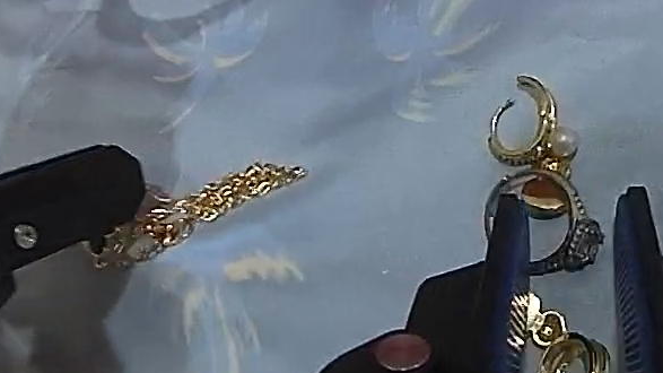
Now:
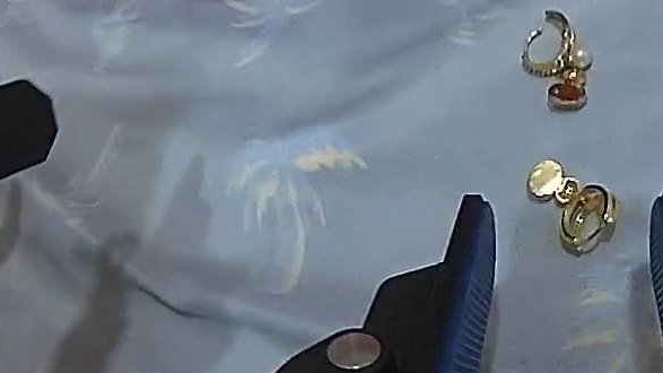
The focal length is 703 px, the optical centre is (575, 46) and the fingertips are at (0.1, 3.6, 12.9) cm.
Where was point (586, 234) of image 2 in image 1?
out of view
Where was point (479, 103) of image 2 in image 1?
[436, 200]
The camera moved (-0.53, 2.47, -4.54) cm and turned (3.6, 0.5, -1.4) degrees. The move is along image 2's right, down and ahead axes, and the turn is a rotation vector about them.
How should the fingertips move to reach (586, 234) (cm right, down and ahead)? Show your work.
Same point in image 1: out of view, so can't triangulate
Estimated depth ≈ 15.5 cm
Right of the camera ≈ 0.3 cm
Down from the camera ≈ 4.3 cm
Offset = (right, down, depth) − fingertips = (0.3, 4.3, 15.5) − (0.1, 3.6, 12.9) = (0.2, 0.7, 2.6) cm
Would closing now pinch that exact spot? no
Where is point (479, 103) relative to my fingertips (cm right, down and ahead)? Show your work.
Same point in image 1: (436, 200)
Lens distortion: small
With the camera's turn undone = (436, 200) rotated by (-3.6, -0.5, 1.4) degrees = (423, 244)
Shift in y = 244 − 103 = 141 px
Pixels from centre = 244 − 46 = 198 px
Depth = (focal length × move down − pixels from centre × move ahead) / shift = (703 × 2.47 − 198 × (-4.54)) / 141 = (1736.41 − (-898.92)) / 141 = 2635.33 / 141 = 18.7 cm
Right of the camera = (x − centre x) × depth / focal length = (479 − 575) × 18.7 / 703 = -2.6 cm
Down from the camera = (y − centre y) × depth / focal length = (103 − 46) × 18.7 / 703 = 1.5 cm
Offset = (right, down, depth) − fingertips = (-2.6, 1.5, 18.7) − (0.1, 3.6, 12.9) = (-2.7, -2.1, 5.8) cm
Would closing now pinch that exact spot? no
